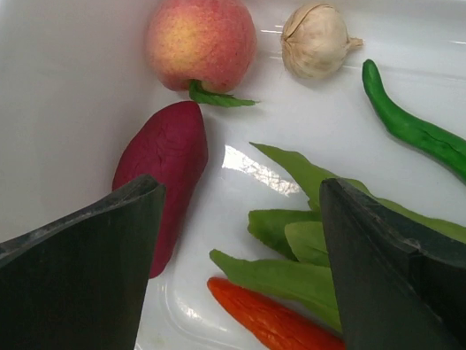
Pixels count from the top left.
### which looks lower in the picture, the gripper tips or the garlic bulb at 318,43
The gripper tips are lower in the picture.

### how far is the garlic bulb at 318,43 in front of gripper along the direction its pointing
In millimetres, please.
Approx. 107mm.

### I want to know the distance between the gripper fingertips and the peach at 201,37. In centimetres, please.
My estimate: 10.2cm.

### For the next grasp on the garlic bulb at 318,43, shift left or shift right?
Right, as far as I can tell.

